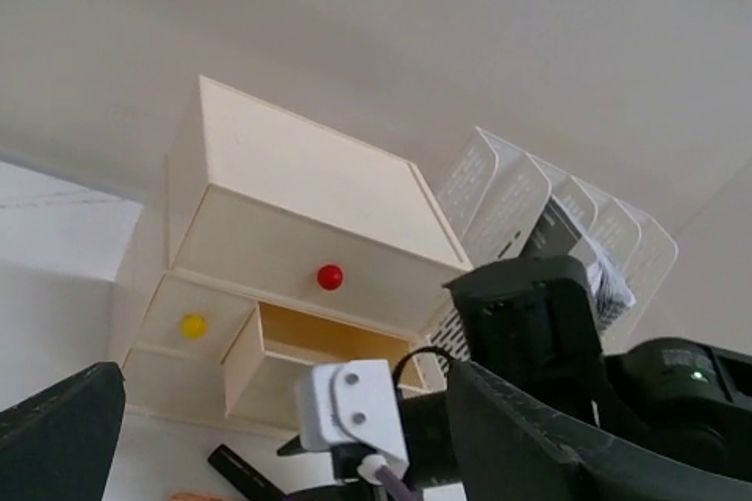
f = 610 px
The width of the drawer at (194,321) is 7.0 cm.
The distance from the camera to the drawer at (194,321) is 46.3 cm.
